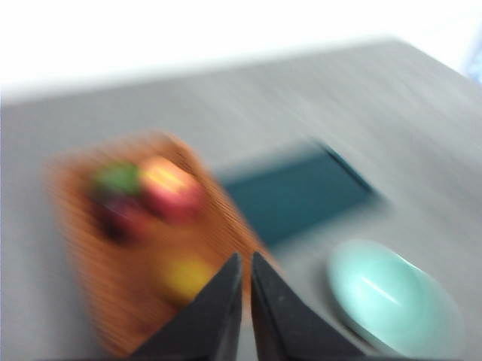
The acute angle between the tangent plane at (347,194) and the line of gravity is 89 deg.
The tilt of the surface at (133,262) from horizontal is 2 deg.
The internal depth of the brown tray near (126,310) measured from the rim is 57 mm.
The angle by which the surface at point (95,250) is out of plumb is 22 deg.
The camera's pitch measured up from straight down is 44 deg.
